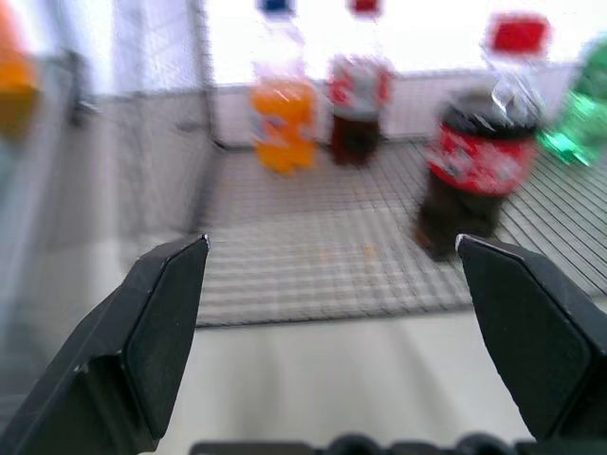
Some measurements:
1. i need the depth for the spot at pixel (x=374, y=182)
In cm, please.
around 36.6 cm
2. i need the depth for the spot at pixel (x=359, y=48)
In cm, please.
around 32.7 cm
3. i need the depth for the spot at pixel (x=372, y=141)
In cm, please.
around 37.6 cm
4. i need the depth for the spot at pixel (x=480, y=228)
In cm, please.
around 25.3 cm
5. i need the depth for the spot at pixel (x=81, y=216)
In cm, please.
around 32.2 cm
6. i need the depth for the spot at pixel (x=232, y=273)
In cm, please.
around 26.6 cm
